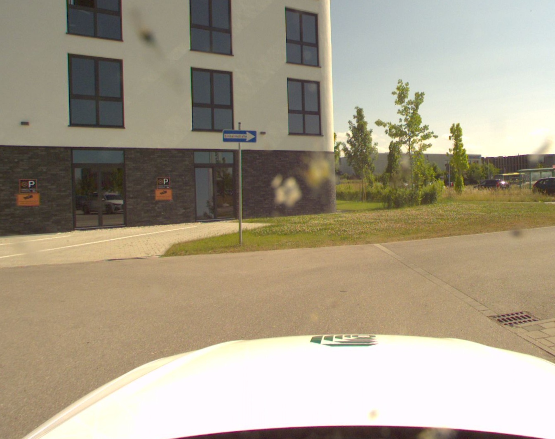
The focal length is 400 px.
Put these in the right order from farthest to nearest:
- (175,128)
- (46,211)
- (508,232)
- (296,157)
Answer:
(296,157)
(175,128)
(46,211)
(508,232)

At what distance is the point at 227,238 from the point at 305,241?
95.5 inches

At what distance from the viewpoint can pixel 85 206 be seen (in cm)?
1548

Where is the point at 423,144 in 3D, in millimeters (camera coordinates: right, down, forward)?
(8262, -4168, 21309)

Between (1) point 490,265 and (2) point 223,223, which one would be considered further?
(2) point 223,223

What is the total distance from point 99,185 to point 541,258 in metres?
14.3

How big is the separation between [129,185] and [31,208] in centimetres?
298

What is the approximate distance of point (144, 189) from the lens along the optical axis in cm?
1571

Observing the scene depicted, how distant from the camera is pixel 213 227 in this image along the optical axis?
48.1 ft

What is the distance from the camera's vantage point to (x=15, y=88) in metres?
14.3

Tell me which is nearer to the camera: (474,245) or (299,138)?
(474,245)

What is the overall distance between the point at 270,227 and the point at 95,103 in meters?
7.81

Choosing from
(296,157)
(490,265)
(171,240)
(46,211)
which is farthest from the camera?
(296,157)

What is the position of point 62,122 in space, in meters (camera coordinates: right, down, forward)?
(-7.24, -3.34, 14.80)

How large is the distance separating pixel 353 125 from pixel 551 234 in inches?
778

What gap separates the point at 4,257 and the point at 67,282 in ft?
13.2

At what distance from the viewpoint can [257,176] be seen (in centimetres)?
1732

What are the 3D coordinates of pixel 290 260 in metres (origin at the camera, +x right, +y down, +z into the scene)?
(0.32, 0.77, 8.00)

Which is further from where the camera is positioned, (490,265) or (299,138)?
(299,138)

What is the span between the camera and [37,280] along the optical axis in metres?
7.30

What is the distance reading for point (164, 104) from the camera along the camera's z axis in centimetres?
1585

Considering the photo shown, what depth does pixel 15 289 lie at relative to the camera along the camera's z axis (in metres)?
6.76

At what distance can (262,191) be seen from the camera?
17.4 m
